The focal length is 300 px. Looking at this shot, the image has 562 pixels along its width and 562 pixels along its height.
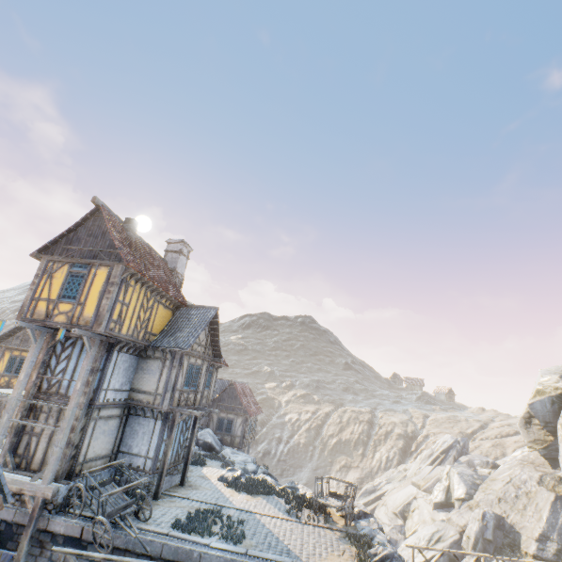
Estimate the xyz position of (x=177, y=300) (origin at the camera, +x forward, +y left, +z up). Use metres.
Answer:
(17.85, 6.17, -1.23)

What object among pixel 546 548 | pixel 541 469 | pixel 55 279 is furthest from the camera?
pixel 541 469

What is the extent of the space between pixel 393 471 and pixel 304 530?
1610 inches

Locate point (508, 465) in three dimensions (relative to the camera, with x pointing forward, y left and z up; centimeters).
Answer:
(3126, -2391, -1948)

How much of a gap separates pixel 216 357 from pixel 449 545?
27.0m

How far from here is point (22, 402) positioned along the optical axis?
13.1 metres

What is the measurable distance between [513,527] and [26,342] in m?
42.1

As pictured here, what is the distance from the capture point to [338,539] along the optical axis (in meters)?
12.8

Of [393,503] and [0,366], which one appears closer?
[0,366]

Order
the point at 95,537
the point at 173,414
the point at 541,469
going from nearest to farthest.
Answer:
the point at 95,537, the point at 173,414, the point at 541,469

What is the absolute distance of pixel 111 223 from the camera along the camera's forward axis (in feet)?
47.1

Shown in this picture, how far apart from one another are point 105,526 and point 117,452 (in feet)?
16.8

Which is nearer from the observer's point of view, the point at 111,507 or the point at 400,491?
the point at 111,507

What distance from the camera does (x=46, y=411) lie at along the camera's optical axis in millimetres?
13200

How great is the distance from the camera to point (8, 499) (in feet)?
15.2

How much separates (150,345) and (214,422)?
17.4m

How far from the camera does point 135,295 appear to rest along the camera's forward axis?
14433mm

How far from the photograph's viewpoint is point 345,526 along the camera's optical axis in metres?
14.3

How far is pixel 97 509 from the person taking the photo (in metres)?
10.9

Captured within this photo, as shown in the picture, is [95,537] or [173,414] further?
[173,414]

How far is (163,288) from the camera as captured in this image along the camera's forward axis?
1627 centimetres

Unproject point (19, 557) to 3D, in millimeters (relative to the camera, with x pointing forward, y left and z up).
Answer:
(10471, 9372, -9936)

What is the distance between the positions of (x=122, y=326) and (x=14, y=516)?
7.87m
